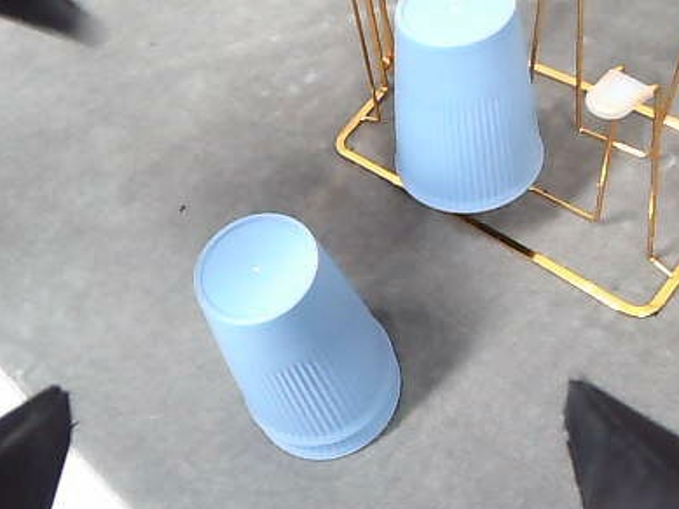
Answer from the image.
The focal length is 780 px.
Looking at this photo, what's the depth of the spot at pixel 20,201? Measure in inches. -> 22.3 in from the camera.
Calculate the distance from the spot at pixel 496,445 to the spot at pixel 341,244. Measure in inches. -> approx 6.1 in
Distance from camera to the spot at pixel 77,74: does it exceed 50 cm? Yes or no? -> Yes
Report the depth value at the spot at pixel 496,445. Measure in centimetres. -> Roughly 40.1 cm.
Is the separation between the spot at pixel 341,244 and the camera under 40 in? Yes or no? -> Yes
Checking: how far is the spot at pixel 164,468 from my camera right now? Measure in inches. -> Estimated at 17.0 in.
